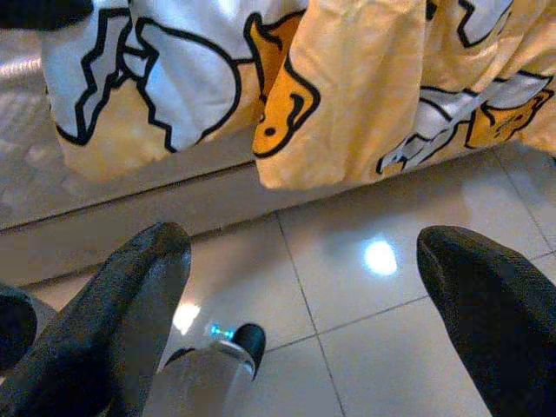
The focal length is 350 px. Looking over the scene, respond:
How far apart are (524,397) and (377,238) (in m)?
0.693

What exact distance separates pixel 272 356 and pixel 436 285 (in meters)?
0.624

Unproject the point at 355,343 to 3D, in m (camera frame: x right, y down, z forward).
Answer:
(0.152, 0.260, 0.674)

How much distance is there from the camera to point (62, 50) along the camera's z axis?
0.773ft

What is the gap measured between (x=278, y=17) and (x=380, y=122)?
0.159m

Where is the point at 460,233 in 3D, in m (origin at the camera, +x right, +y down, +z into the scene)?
(0.047, 0.007, 0.089)

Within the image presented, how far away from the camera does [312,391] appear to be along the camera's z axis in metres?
0.646

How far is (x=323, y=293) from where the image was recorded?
70.0cm

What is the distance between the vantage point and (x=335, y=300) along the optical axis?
0.697m

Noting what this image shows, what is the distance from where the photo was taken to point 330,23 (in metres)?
0.235

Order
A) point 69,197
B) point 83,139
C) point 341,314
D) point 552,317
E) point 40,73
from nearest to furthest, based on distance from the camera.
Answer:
1. point 552,317
2. point 40,73
3. point 83,139
4. point 69,197
5. point 341,314

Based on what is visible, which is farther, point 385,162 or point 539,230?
point 539,230

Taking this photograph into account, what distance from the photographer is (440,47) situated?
340 millimetres

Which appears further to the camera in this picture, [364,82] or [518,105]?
[518,105]

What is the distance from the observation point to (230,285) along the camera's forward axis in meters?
0.690

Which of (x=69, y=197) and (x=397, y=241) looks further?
(x=397, y=241)

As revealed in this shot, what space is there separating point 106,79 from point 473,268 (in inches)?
10.84

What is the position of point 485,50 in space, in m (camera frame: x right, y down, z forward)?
(0.212, -0.159, 0.356)

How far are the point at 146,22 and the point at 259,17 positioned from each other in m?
0.080

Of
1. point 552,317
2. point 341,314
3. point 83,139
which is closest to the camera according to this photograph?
point 552,317

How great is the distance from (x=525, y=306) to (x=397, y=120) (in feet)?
1.114

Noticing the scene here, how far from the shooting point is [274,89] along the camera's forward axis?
28.4 cm

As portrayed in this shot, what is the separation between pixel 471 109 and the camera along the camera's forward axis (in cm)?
45.4
